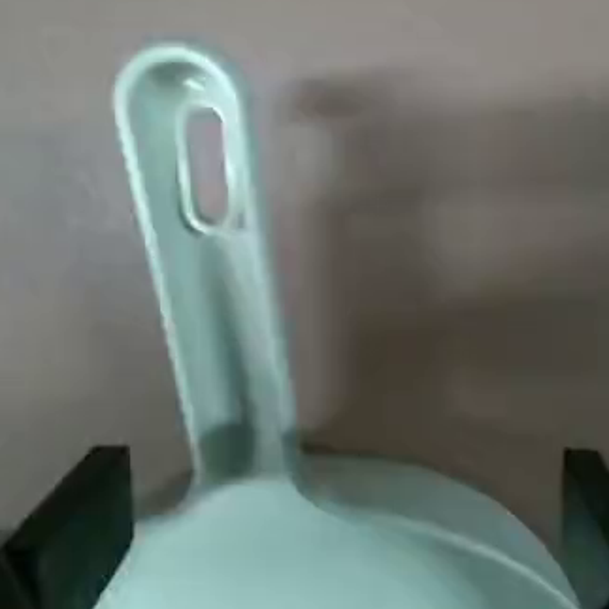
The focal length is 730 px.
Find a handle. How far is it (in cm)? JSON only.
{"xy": [212, 278], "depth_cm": 19.6}
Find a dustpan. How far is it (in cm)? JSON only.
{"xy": [293, 557], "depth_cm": 20.7}
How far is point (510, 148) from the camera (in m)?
0.258
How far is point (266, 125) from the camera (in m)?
0.262
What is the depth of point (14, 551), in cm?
10.7
